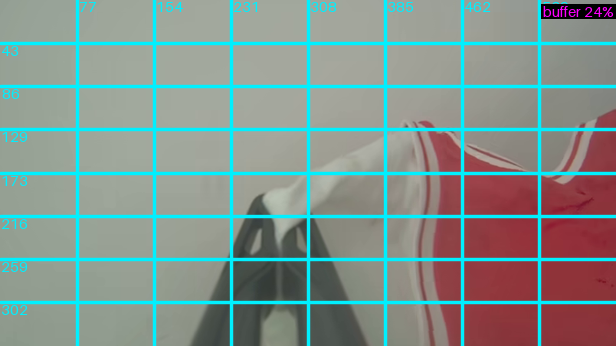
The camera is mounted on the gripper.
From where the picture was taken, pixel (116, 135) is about 10.3 in away.
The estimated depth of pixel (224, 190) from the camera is 11.8 in.
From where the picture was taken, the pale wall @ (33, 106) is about 9.5 in away.
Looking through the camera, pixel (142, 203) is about 11.2 in away.
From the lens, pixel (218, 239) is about 12.3 in away.
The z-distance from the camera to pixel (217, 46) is 10.3 in.
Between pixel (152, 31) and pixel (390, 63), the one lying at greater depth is pixel (390, 63).
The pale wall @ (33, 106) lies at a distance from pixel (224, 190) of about 5.7 in.
